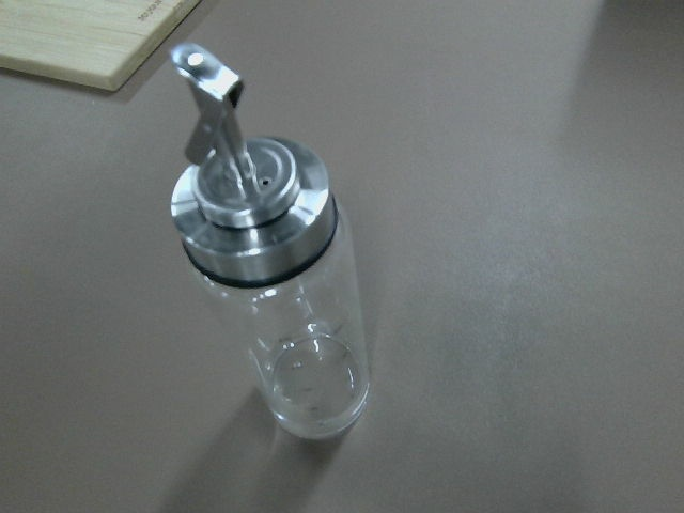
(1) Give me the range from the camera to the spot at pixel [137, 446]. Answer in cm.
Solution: 27.7 centimeters
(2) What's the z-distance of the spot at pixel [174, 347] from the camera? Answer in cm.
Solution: 30.9 centimeters
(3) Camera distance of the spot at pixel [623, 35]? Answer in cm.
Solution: 44.2 centimeters
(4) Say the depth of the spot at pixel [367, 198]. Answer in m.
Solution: 0.363 meters
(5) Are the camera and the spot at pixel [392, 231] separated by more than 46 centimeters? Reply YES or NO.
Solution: NO
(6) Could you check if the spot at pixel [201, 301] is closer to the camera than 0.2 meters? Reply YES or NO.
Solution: NO
